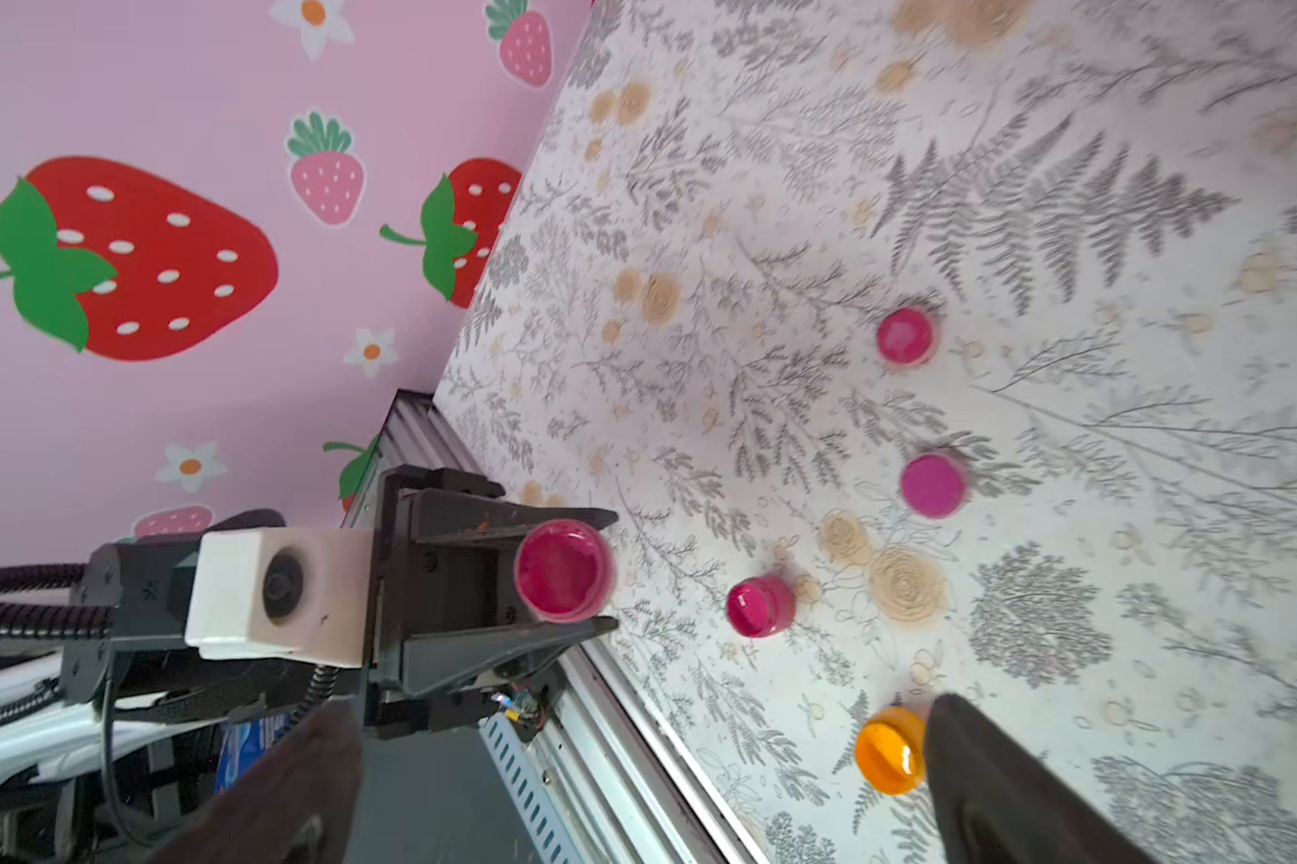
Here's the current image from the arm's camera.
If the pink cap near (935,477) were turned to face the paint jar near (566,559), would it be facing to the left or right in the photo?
Left.

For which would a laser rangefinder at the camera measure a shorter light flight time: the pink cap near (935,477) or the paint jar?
The paint jar.

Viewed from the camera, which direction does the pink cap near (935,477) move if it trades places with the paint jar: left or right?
Left.

